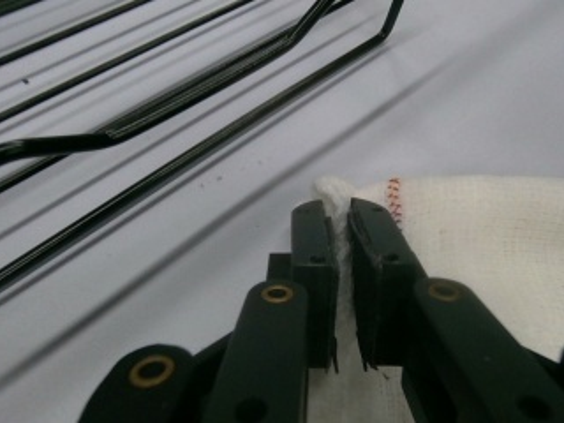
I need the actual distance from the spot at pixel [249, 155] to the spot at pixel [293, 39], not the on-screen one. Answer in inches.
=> 2.4 inches.
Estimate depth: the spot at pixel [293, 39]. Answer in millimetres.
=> 161 millimetres.
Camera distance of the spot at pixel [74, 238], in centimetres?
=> 11.7 centimetres.
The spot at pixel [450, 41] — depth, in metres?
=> 0.168 metres.
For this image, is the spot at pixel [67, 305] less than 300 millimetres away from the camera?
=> Yes.
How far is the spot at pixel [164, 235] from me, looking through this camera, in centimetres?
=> 12.0 centimetres.
